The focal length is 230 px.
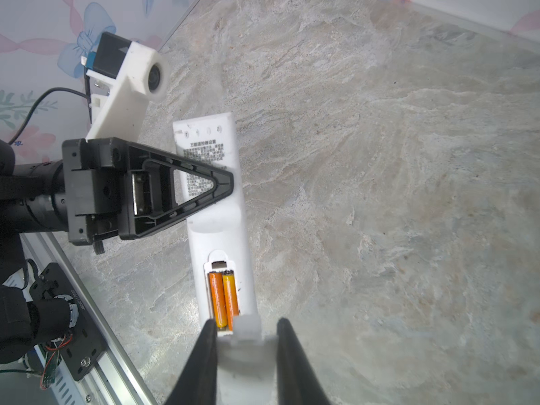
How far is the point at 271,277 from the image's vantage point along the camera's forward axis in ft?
1.106

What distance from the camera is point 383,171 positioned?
1.143ft

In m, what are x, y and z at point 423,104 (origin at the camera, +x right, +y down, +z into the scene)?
(0.224, -0.135, 0.362)

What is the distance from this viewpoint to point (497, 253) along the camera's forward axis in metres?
0.305

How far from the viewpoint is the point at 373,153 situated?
0.357 meters

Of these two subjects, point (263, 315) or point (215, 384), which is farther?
point (263, 315)

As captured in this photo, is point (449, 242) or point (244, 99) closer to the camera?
point (449, 242)

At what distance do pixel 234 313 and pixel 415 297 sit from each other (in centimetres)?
25.0

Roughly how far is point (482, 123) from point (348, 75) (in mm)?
192

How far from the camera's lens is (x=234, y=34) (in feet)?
1.500

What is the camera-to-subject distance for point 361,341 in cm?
30.3

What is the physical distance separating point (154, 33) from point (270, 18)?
299 millimetres

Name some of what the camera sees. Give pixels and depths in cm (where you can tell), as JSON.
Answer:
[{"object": "cover", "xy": [248, 354]}, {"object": "remote", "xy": [220, 224], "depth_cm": 17.4}]

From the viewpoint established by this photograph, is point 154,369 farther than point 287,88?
No

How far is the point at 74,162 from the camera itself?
131mm

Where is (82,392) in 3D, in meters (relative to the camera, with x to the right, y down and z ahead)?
(-0.305, 0.290, 0.337)

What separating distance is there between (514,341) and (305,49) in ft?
1.558

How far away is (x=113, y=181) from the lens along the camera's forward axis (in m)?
0.148
